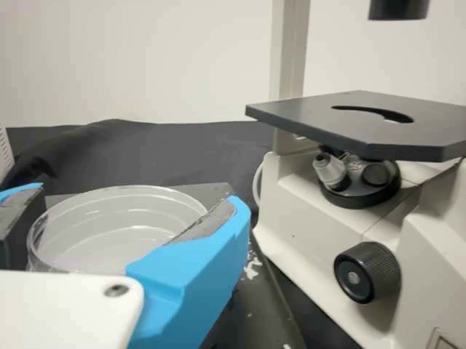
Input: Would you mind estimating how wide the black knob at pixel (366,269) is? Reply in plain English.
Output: Close to 4.9 centimeters.
